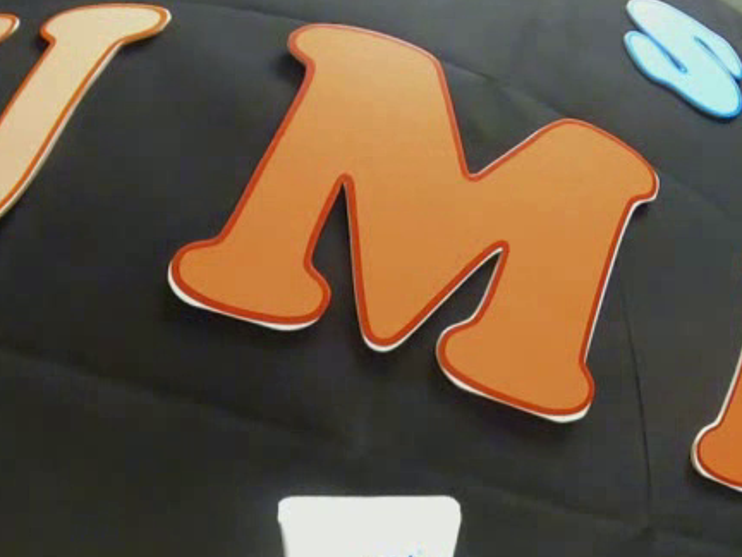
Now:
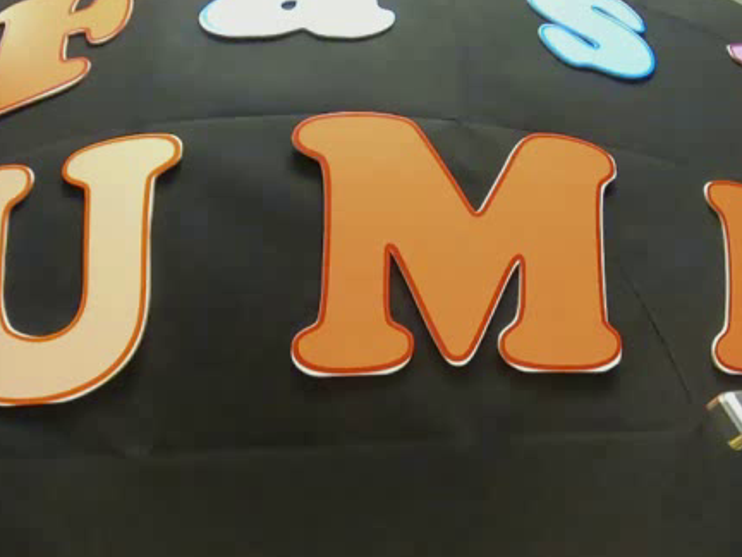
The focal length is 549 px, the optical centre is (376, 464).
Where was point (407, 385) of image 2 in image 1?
[308, 359]
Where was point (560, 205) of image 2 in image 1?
[577, 205]
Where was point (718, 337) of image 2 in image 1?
[705, 430]
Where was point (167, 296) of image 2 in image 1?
[65, 167]
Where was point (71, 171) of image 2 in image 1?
[50, 25]
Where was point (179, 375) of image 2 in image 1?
[36, 261]
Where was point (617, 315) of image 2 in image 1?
[599, 358]
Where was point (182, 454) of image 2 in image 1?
out of view
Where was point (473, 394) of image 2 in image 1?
[388, 397]
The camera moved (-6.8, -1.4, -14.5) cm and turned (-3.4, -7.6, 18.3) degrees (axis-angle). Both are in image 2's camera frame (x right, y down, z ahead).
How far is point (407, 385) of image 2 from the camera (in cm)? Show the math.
Match in image 1: (308, 359)
Lens distortion: too large to triangulate
Depth by eye ≈ 55.4 cm
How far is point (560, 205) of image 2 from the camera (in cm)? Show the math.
Match in image 1: (577, 205)
Lens distortion: too large to triangulate
Depth by eye ≈ 53.2 cm
